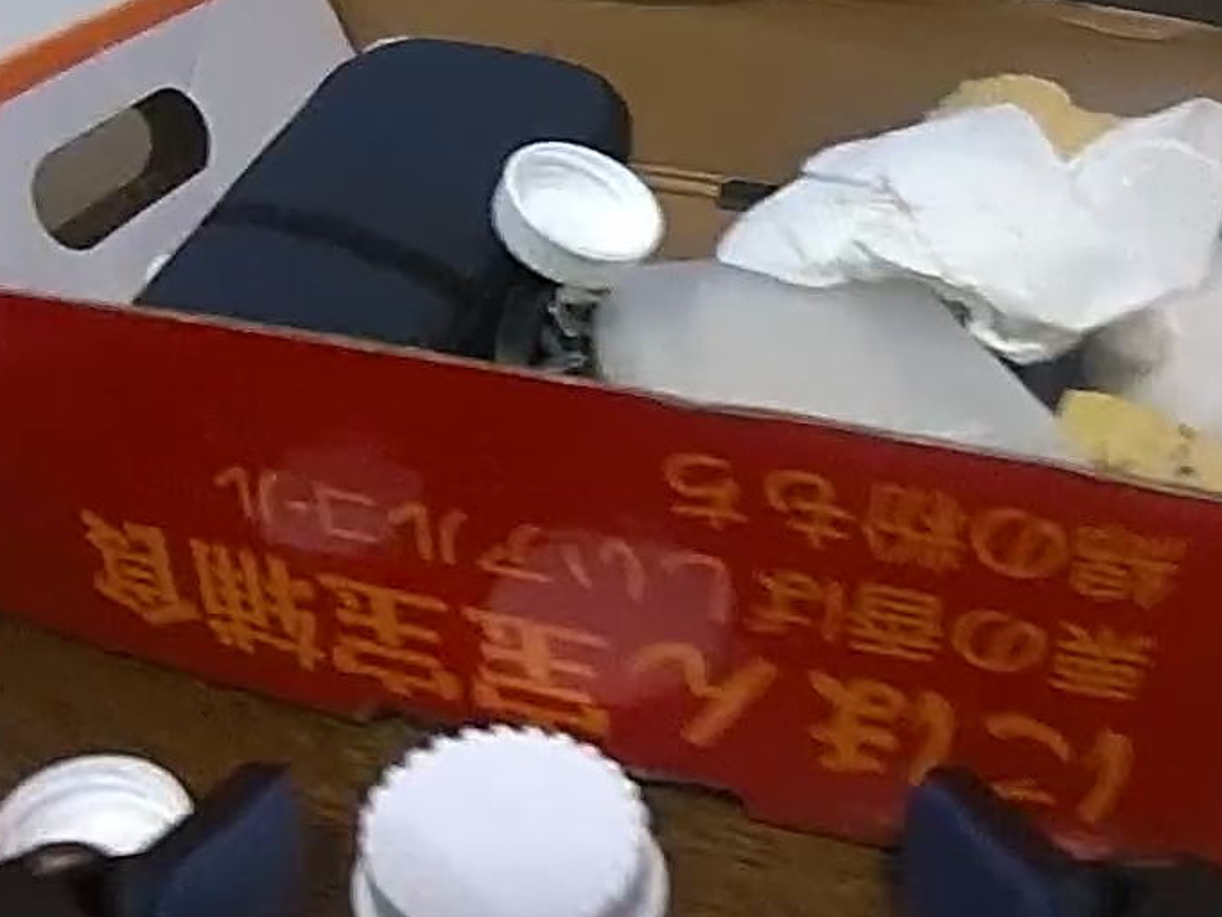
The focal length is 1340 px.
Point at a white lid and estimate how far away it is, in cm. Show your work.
Location: (512, 874)
Edge pixels: (354, 875), (666, 875)
Apparent size = 666 - 354 = 312 px
True size ≈ 3.9 cm
Depth = focal length · true size / apparent size = 1340 · 3.9 / 312 = 16.8 cm
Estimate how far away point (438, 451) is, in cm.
16.1
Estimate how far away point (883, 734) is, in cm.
16.6
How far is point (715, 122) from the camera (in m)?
0.36
